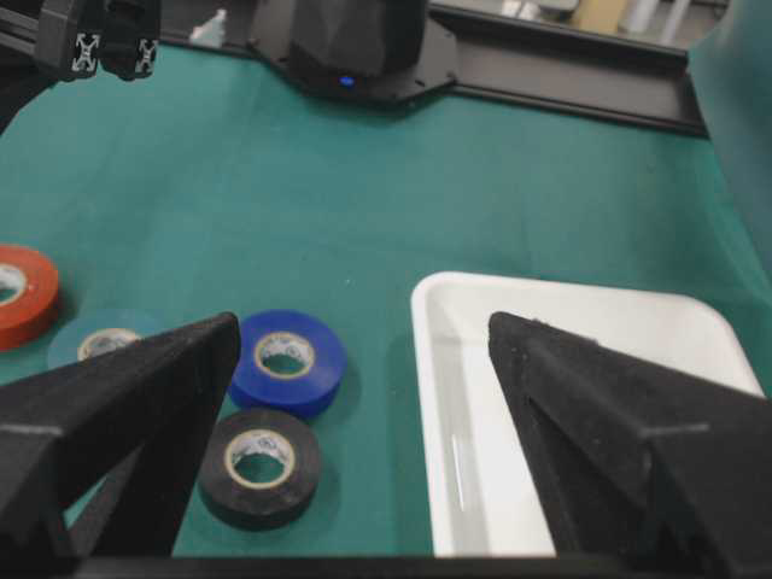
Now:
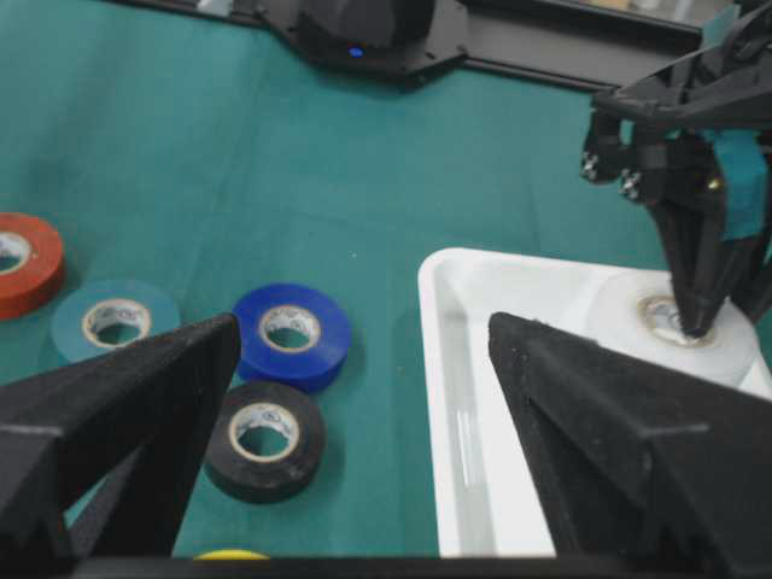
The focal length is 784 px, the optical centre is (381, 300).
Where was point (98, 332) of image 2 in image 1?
hidden
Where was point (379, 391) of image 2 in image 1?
[374, 416]
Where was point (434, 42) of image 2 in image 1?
[424, 70]
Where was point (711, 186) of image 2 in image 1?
moved
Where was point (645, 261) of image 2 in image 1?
[638, 281]
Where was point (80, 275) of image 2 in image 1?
[75, 305]
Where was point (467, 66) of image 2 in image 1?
[457, 93]
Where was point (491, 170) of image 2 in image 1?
[482, 195]
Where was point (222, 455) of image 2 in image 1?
[218, 482]
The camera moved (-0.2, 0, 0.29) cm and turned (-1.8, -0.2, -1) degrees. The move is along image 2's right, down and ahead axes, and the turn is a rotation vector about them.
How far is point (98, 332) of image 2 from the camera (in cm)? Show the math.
Same point in image 1: hidden, so can't triangulate
Depth by eye ≈ 44.8 cm
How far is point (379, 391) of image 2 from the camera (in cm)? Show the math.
Same point in image 1: (374, 416)
Lens distortion: small
With the camera's turn undone = (374, 416) rotated by (1.8, 0.2, 1) degrees = (375, 391)
Disparity in x = 375 - 379 = -4 px, too small to triangulate
Depth by eye ≈ 46.3 cm
